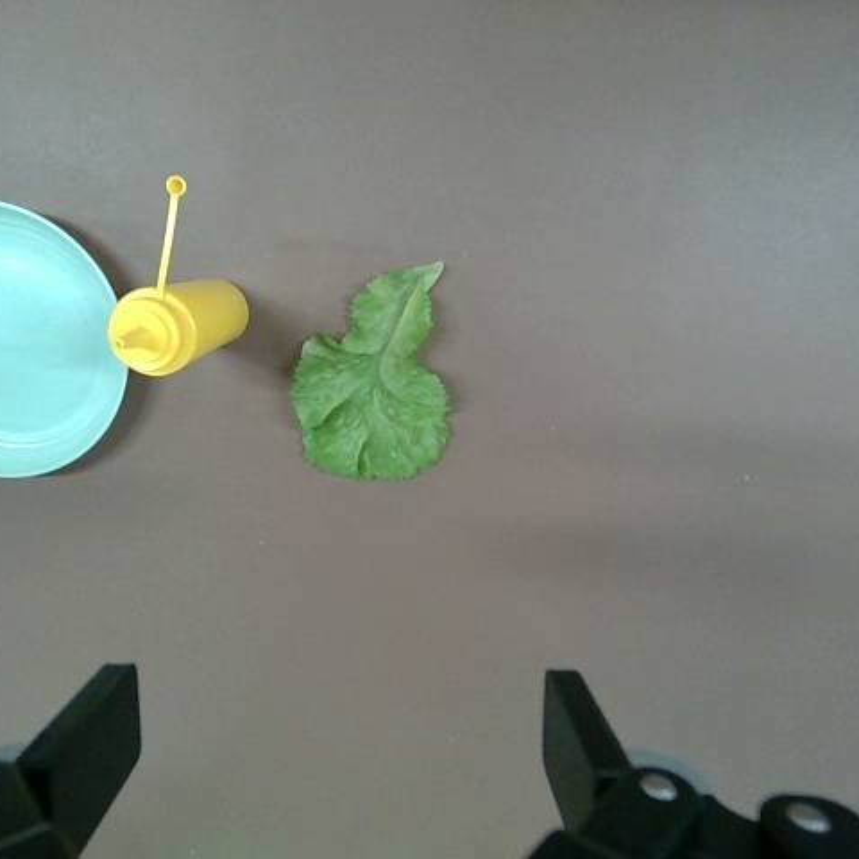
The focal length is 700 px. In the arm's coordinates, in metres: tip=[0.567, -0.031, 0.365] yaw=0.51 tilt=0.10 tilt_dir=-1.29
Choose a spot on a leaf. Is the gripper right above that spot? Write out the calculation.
Leaf: at (371, 407)
Spot straight below the gripper: (384, 410)
Gap right in the image: about -0.010 m
Gap up in the image: about 0.002 m
Image right, in the arm's axes = (cos(yaw), sin(yaw)) = (cos(0.51), sin(0.51)) = (0.873, 0.488)
Image up, in the arm's axes = (-sin(yaw), cos(yaw)) = (-0.488, 0.873)
Move = gap right * image right + gap up * image up = -0.010 * (0.873, 0.488) + 0.002 * (-0.488, 0.873) = (-0.010, -0.003) m
Target = tip + move = (0.567, -0.031) + (-0.010, -0.003) = (0.557, -0.034) m
Length of the move = sqrt((-0.010)^2 + (-0.003)^2) = 0.010 m
Lined up (within 0.02 m)? 0.010 < 0.02, so yes
